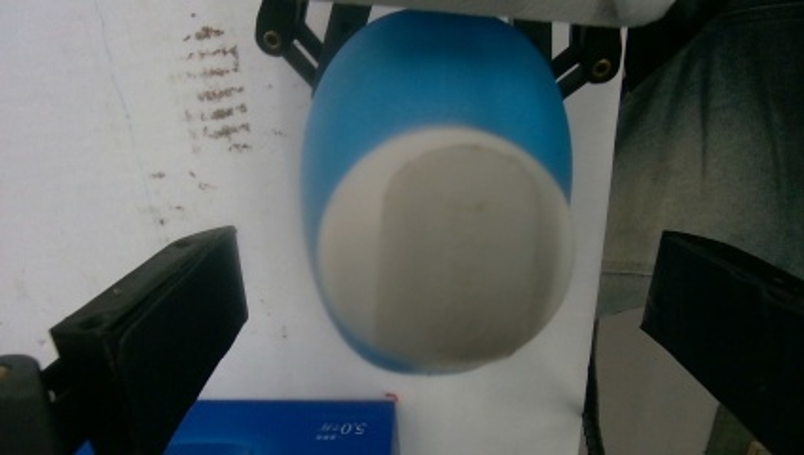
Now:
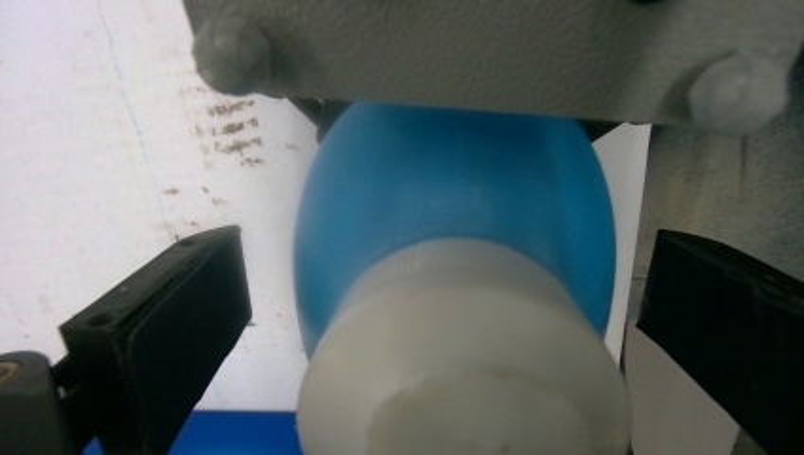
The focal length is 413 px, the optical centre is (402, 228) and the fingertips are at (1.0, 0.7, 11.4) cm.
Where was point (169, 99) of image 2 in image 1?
[159, 84]
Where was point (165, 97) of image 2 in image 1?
[155, 82]
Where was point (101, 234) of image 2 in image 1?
[84, 218]
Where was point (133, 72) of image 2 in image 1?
[124, 56]
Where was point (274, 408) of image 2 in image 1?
[256, 398]
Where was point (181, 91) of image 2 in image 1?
[171, 77]
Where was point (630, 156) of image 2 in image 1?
[599, 146]
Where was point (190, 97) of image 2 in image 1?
[180, 82]
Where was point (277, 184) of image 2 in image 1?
[265, 168]
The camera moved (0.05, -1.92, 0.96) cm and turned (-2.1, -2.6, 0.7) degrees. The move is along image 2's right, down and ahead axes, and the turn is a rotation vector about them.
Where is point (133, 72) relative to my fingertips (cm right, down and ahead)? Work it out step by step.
In image 1: (124, 56)
Lens distortion: small, but the point shifts too little to triangulate reliably
Depth by eye ~ 23.8 cm
Right of the camera ~ -15.7 cm
Down from the camera ~ -9.1 cm
Offset = (right, down, depth) - fingertips = (-15.7, -9.1, 23.8) - (1.0, 0.7, 11.4) = (-16.7, -9.8, 12.4) cm
Between the fingers? no
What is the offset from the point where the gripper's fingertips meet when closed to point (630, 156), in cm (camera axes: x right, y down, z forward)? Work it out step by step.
In image 1: (599, 146)
Lens distortion: small
With the camera's turn undone = (599, 146) rotated by (2.1, 2.6, -0.7) degrees = (623, 125)
Shift in y = 125 - 156 = -31 px
Pixels from centre = 125 - 228 = -103 px
Depth = (focal length * move down - pixels from centre * move ahead) / shift = (413 * (-1.92) - (-103) * 0.96) / (-31) = (-792.96 - (-98.88)) / (-31) = -694.08 / (-31) = 22.4 cm
Right of the camera = (x - centre x) * depth / focal length = (630 - 402) * 22.4 / 413 = 12.4 cm
Down from the camera = (y - centre y) * depth / focal length = (156 - 228) * 22.4 / 413 = -3.9 cm
Offset = (right, down, depth) - fingertips = (12.4, -3.9, 22.4) - (1.0, 0.7, 11.4) = (11.4, -4.6, 11.0) cm
Between the fingers? no
